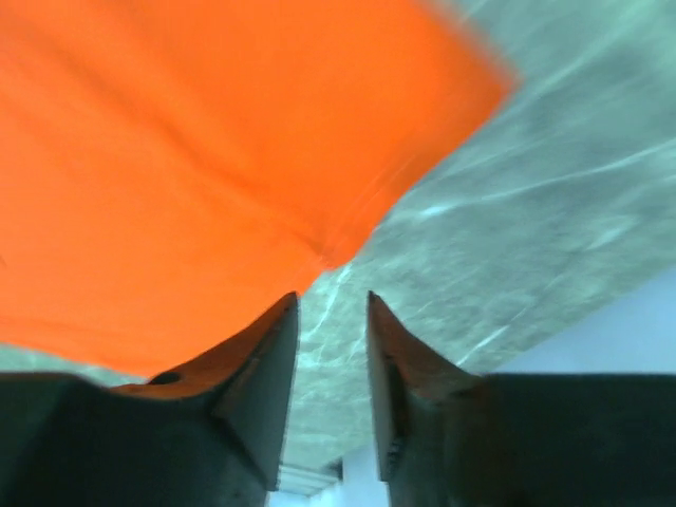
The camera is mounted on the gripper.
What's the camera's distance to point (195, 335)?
29.0 cm

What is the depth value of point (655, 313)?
27.3 cm

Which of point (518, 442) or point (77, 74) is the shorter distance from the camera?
point (518, 442)

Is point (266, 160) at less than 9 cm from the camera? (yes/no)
no

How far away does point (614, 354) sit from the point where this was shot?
28.2 cm

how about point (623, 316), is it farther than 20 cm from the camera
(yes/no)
yes

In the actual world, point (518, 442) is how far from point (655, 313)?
31.1 cm

